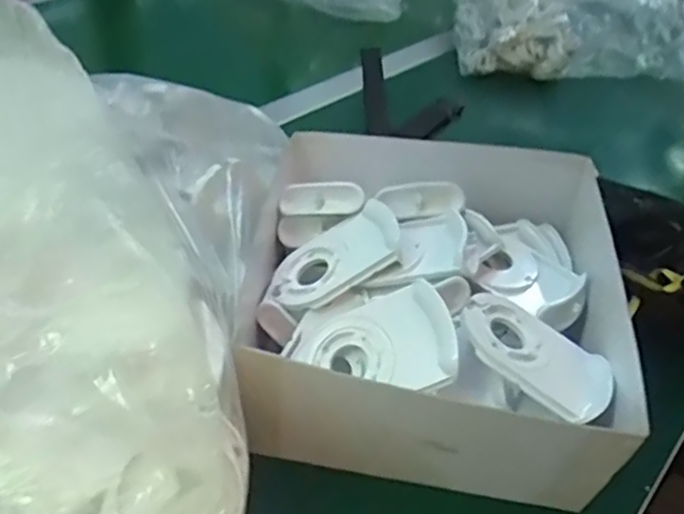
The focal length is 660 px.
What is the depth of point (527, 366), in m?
0.34
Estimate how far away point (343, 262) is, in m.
0.39
